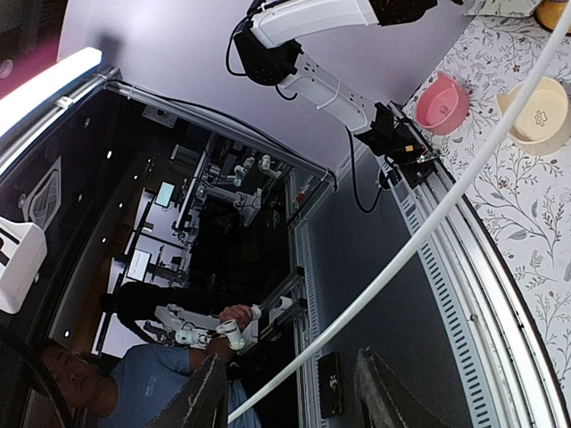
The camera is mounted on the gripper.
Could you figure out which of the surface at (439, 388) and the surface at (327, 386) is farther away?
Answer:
surface at (327, 386)
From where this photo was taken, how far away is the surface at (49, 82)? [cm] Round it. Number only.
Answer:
42
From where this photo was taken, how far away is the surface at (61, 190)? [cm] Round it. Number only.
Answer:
331
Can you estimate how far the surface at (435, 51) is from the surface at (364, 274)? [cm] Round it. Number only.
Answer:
62
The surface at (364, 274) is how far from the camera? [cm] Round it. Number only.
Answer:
65
